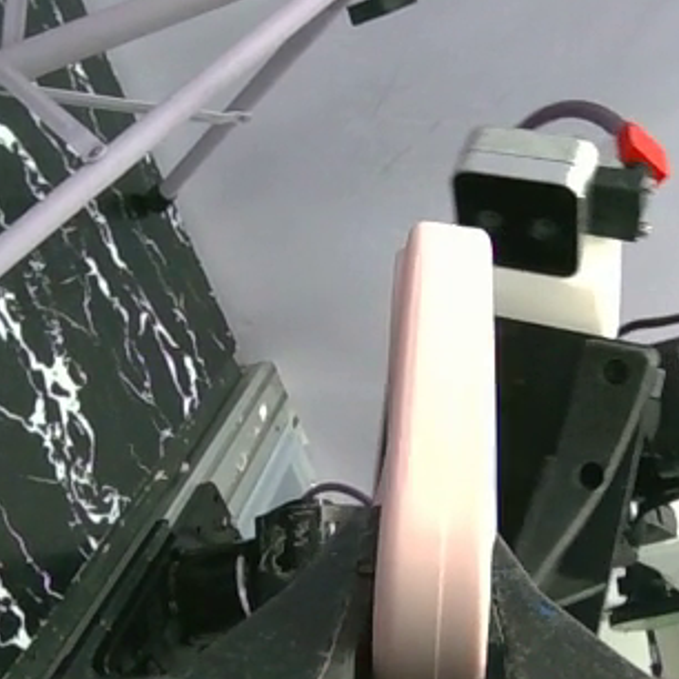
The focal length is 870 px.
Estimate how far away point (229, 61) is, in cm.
39.4
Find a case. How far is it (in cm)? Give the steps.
Pixel: (427, 555)
Edge pixels: (373, 585), (488, 589)
Size in pixels = sqrt((488 - 373)^2 + (589 - 585)^2) = 115 px
Physical size ≈ 1.2 cm
Depth = focal length * physical size / size in pixels = 870 * 1.2 / 115 = 9.1 cm
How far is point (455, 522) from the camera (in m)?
0.09
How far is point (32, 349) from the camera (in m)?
0.51
